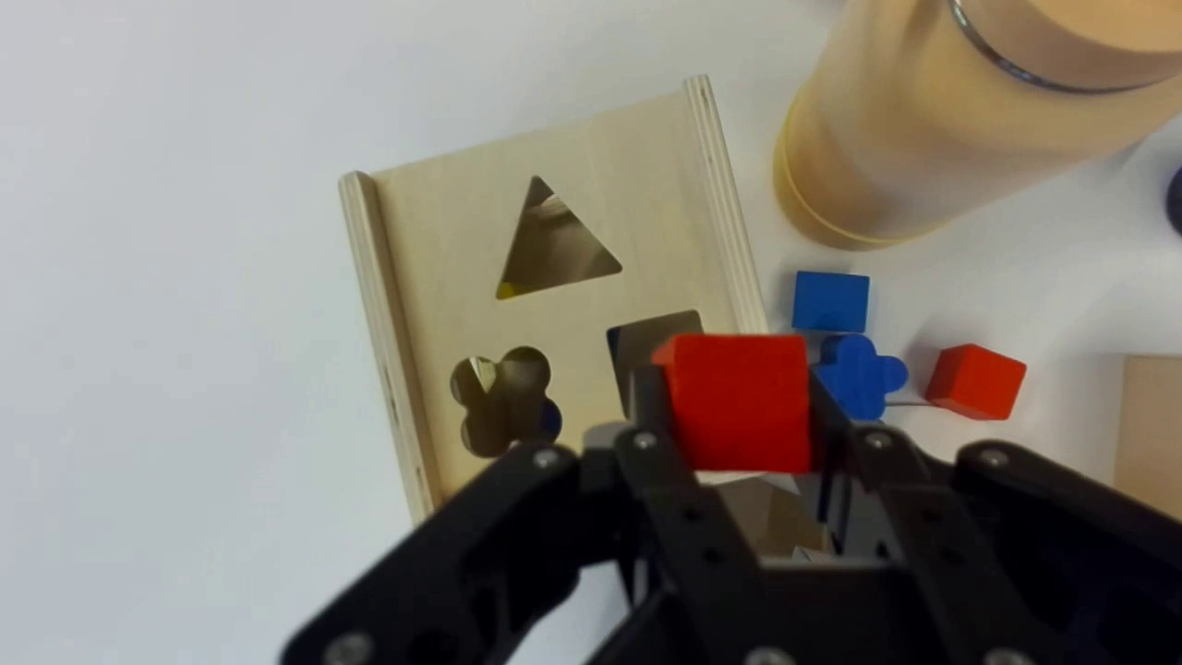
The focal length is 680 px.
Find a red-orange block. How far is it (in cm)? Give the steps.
Pixel: (974, 386)
Endpoints: (963, 415), (988, 349)
Size in pixels = sqrt((988 - 963)**2 + (415 - 349)**2) = 71 px
Actual size ~ 3.4 cm
Depth = focal length * actual size / size in pixels = 680 * 3.4 / 71 = 32.6 cm
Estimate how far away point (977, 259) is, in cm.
35.8
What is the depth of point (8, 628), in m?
0.419
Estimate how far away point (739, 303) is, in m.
0.234
